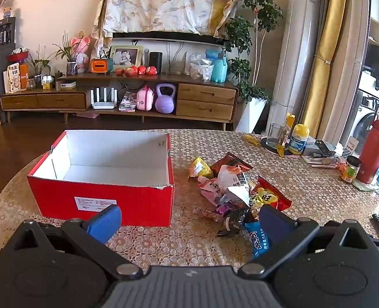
The actual distance between the table at (307, 193) and the red box at (102, 193) is close to 0.54 metres.
The actual distance between the point at (113, 163) and the point at (231, 106) is close to 1.50 metres.
The z-distance from the camera to the table at (307, 193) is 0.55 metres.
Between the red box at (102, 193) and the point at (231, 106), the one more in the foreground is the red box at (102, 193).
In camera coordinates, the point at (113, 163) has a depth of 0.55 metres.
